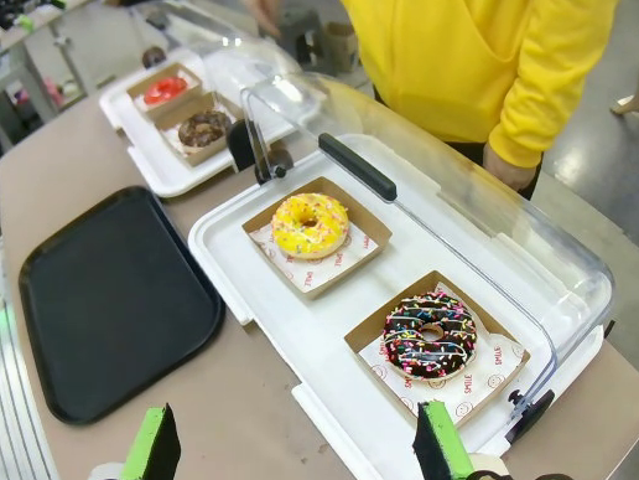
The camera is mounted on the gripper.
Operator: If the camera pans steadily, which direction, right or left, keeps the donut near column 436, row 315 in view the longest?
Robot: Right.
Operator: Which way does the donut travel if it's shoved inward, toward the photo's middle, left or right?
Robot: Left.
